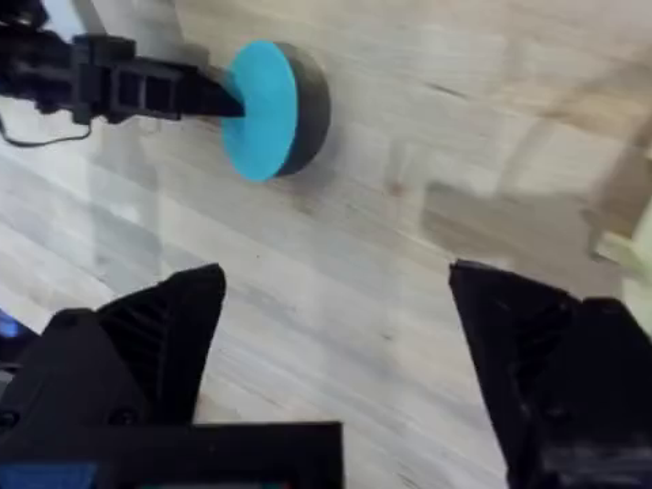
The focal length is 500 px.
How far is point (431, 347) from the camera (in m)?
0.416
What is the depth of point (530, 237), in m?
0.364
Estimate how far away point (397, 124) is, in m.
0.392
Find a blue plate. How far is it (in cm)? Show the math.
Pixel: (262, 86)
Edge pixels: (260, 41), (260, 179)
Size in pixels = 179 - 41 = 138 px
Actual size ~ 11.3 cm
Depth = focal length * actual size / size in pixels = 500 * 11.3 / 138 = 40.9 cm
